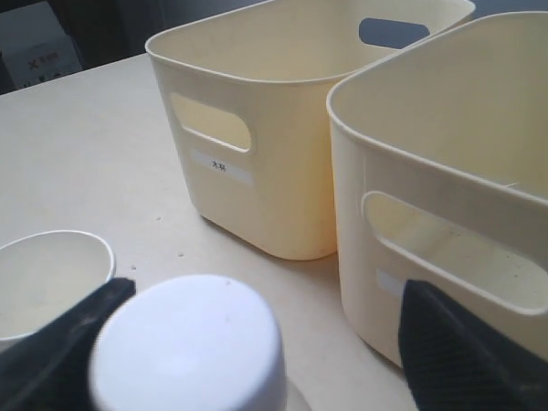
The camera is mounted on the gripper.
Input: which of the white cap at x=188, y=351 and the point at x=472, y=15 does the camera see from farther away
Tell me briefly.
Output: The point at x=472, y=15.
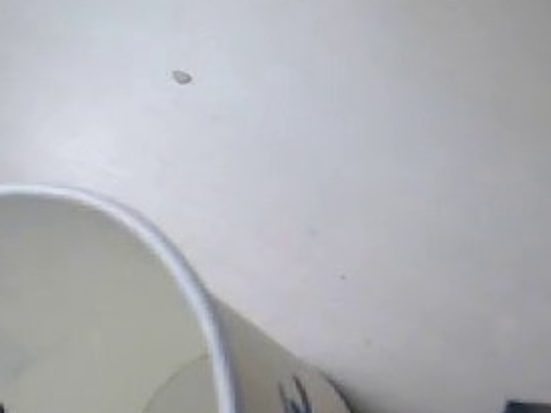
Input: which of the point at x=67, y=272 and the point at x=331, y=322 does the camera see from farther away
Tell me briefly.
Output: The point at x=331, y=322.
